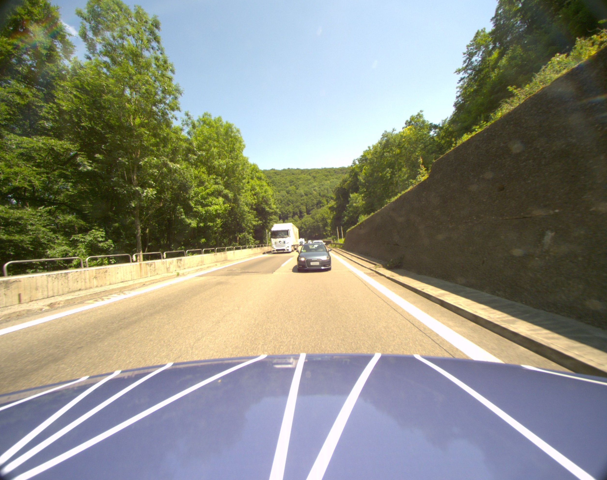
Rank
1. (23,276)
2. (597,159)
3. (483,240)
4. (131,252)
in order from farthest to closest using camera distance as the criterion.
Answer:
(23,276)
(131,252)
(483,240)
(597,159)

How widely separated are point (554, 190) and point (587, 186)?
0.53 m

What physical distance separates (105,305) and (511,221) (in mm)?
10686

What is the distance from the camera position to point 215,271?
13391mm

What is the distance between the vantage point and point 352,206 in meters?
77.7

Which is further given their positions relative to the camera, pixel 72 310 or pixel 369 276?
pixel 369 276

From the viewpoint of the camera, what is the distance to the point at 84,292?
7.30 metres

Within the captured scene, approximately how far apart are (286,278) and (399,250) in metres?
5.43

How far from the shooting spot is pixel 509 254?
467 centimetres

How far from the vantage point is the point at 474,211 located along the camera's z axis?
6115mm

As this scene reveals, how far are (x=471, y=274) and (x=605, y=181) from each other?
2.81 meters

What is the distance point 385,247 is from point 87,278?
42.5 ft

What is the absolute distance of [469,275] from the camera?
560cm

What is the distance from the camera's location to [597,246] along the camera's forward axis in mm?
3278

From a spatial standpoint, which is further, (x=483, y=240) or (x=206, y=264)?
(x=206, y=264)

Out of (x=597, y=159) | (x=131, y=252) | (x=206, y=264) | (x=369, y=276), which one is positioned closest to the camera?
(x=597, y=159)

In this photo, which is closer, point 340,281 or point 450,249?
point 450,249

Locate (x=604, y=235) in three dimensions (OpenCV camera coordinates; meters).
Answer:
(4.36, -0.06, 3.21)

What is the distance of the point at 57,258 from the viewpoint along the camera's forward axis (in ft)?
36.4

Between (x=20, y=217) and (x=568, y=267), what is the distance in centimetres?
1723

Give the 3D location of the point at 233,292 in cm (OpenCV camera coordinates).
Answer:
(-240, 180, 756)

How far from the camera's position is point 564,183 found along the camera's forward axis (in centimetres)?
398

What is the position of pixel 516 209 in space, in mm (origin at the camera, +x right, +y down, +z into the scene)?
(4563, -657, 4762)
